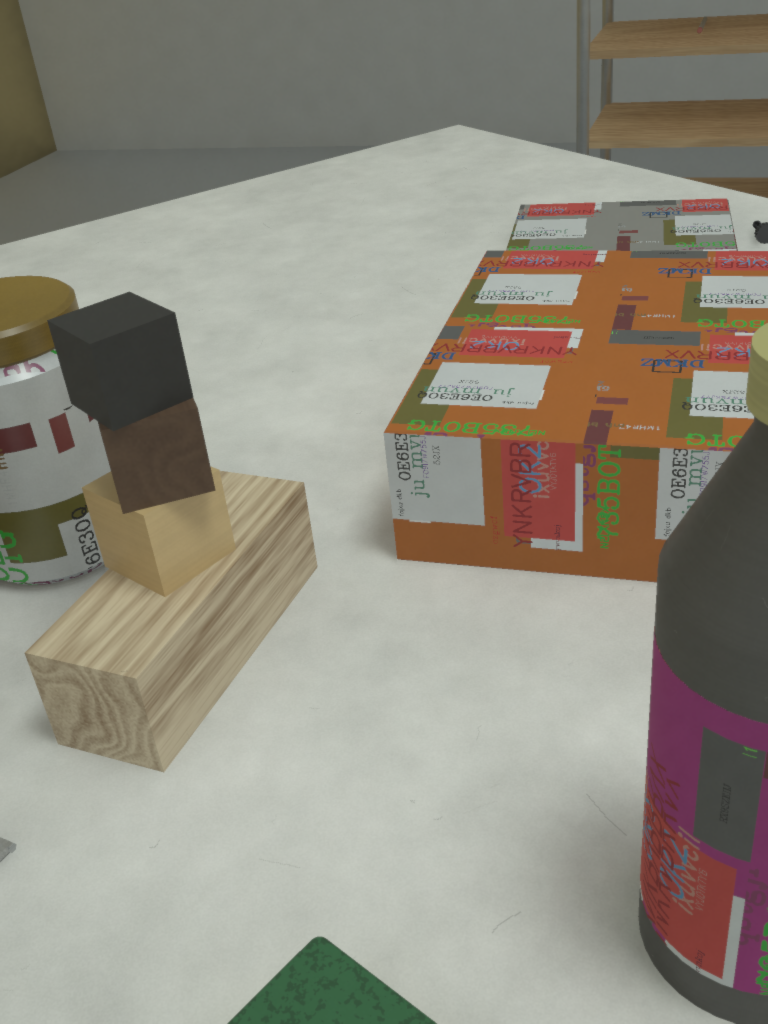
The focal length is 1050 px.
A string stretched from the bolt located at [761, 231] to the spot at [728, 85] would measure 268 centimetres.
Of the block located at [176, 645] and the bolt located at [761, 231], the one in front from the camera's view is the block.
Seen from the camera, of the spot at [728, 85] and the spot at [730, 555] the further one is the spot at [728, 85].
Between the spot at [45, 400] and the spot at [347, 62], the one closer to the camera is the spot at [45, 400].
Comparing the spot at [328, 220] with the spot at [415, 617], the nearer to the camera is the spot at [415, 617].
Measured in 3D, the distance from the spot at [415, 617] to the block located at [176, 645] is 11 centimetres.
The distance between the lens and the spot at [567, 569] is 45 centimetres.
